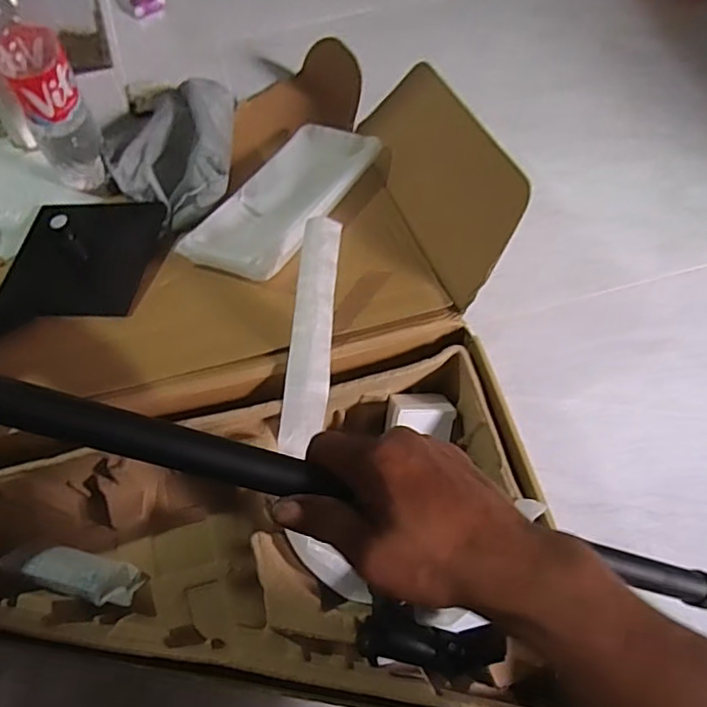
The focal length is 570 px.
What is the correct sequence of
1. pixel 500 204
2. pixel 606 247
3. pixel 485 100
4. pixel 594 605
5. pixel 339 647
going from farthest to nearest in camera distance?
pixel 485 100, pixel 606 247, pixel 500 204, pixel 339 647, pixel 594 605

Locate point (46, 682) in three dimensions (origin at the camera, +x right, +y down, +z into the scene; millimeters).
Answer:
(-342, 362, 544)

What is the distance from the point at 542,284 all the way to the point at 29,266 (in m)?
0.721

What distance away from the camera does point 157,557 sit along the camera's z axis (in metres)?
0.651

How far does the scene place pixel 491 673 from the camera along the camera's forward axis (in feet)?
1.865

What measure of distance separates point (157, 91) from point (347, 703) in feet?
3.049

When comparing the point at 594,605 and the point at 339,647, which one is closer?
the point at 594,605

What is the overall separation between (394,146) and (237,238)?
10.86 inches

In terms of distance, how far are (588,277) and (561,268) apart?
0.040 metres

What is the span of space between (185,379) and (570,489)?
1.644ft

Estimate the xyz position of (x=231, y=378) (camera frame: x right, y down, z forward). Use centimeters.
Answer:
(-14.1, 3.2, 63.9)

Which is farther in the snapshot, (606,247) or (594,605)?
(606,247)

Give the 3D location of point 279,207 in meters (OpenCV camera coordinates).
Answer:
(-0.107, -0.188, 0.820)

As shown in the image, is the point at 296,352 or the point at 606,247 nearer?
the point at 296,352

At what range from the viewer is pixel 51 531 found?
64.3cm

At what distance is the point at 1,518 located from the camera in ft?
1.966

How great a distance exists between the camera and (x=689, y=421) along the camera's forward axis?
0.789 meters

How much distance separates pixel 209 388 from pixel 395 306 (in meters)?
0.235

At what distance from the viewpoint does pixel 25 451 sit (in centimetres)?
61.7

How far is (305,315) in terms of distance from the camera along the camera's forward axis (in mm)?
650

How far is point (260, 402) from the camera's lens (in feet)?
2.106

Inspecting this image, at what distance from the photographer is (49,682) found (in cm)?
54.4

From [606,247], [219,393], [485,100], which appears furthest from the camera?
[485,100]
